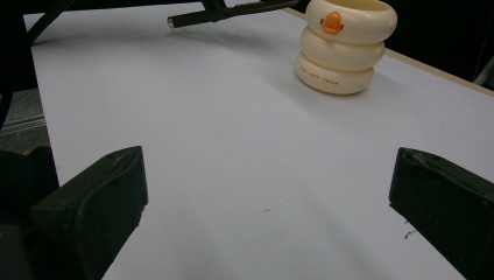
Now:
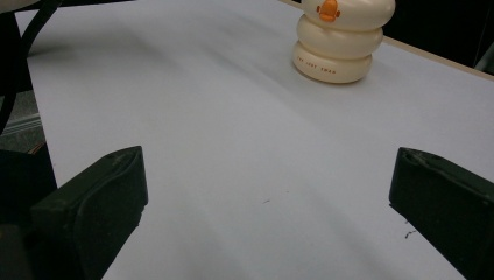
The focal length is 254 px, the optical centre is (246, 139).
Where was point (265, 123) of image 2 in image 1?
[266, 131]
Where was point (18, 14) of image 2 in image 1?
[26, 16]
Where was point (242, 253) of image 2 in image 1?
[242, 261]
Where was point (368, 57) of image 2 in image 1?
[370, 70]
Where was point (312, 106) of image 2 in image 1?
[314, 116]
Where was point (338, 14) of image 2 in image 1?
[341, 27]
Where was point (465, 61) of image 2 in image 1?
[464, 75]
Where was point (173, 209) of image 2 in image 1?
[173, 215]
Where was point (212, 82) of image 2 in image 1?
[216, 89]
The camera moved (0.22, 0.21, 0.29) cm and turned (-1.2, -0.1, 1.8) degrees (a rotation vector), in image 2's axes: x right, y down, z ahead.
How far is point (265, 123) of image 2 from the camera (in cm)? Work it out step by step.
Match in image 1: (266, 131)
Lens distortion: small
With the camera's turn undone = (266, 131) rotated by (1.2, 0.1, -1.8) degrees = (266, 125)
Shift in y = 125 − 123 = 2 px, too small to triangulate
Depth ≈ 25.2 cm
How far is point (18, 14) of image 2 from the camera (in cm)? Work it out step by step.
Match in image 1: (26, 16)
Lens distortion: small
With the camera's turn undone = (26, 16) rotated by (1.2, 0.1, -1.8) degrees = (21, 17)
Shift in x = 21 − 18 = 3 px, too small to triangulate
Depth ≈ 43.3 cm
